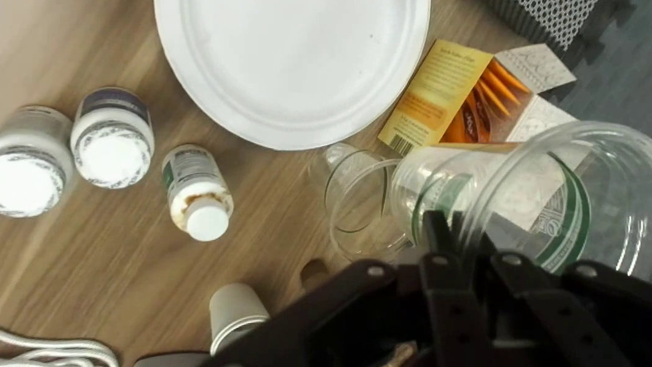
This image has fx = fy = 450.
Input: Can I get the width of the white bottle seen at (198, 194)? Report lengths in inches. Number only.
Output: 1.5
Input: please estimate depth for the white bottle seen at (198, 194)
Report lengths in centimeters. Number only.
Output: 30.6
